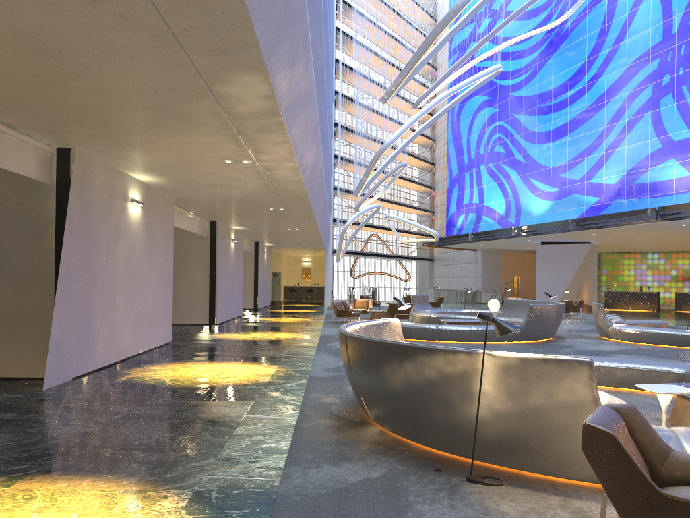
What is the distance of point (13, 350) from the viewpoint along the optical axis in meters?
8.85

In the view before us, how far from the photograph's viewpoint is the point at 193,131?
7.84 metres

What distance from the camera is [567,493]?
170 inches

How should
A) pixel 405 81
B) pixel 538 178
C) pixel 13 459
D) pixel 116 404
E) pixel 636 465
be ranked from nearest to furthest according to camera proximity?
pixel 636 465
pixel 13 459
pixel 116 404
pixel 405 81
pixel 538 178

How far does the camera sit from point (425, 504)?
4.06 m

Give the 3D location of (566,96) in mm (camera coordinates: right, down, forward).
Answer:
(12101, -9975, 32648)

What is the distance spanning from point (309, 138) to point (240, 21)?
543 cm

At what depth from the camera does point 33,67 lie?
5.53 metres

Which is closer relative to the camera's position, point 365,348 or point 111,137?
point 365,348

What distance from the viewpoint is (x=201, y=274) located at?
19.7 meters

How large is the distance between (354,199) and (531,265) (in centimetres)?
1730

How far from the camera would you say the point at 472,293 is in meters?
52.3

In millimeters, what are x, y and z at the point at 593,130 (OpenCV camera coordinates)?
(12733, -7629, 30623)

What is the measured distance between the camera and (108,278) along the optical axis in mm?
10222

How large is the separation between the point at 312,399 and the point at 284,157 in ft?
13.0

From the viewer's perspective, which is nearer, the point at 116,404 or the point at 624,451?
the point at 624,451

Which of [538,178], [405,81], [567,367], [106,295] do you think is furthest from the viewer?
[538,178]

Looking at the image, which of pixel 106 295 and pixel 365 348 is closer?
pixel 365 348

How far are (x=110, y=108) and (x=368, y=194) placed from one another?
2779 centimetres

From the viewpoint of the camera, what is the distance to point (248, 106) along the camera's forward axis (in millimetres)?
6681

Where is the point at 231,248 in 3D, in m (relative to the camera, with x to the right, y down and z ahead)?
(-4.22, -1.15, 22.18)

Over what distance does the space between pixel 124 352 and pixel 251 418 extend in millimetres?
5415

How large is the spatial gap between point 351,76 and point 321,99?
37.8 meters
